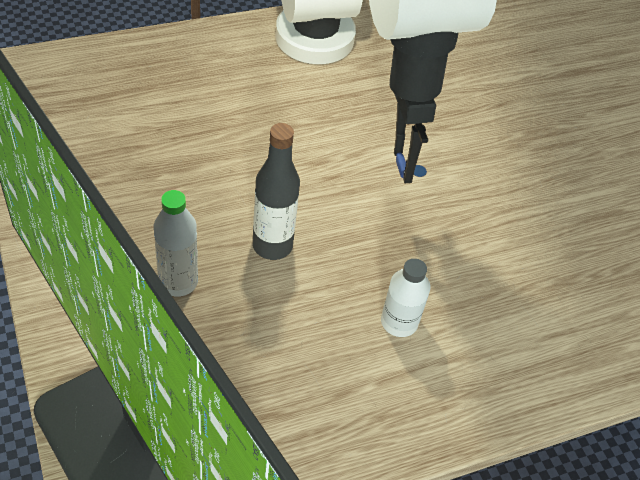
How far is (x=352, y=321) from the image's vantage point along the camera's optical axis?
47.93 inches

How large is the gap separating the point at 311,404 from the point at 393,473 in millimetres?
136

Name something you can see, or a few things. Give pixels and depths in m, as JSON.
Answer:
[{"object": "bottle", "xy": [276, 197], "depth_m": 1.163}]

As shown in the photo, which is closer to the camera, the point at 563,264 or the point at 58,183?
the point at 58,183

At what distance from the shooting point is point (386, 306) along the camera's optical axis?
118.5 cm

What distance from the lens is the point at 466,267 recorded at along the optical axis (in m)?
1.295

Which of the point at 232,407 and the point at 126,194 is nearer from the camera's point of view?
the point at 232,407

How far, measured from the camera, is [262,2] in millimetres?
2943

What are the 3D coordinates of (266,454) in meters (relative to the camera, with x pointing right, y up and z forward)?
(-0.035, -0.142, 0.580)

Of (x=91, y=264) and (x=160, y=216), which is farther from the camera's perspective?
(x=160, y=216)

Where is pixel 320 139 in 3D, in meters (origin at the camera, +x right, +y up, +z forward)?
(0.001, 0.164, 1.432)

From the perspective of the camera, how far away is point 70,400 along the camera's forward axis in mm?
1094

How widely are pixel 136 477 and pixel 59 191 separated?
40.9cm

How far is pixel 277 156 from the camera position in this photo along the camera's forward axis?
3.688ft

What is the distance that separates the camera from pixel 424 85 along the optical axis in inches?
42.52

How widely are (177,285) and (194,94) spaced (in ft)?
1.348

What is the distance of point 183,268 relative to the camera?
3.836 ft

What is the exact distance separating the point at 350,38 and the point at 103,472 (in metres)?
0.866
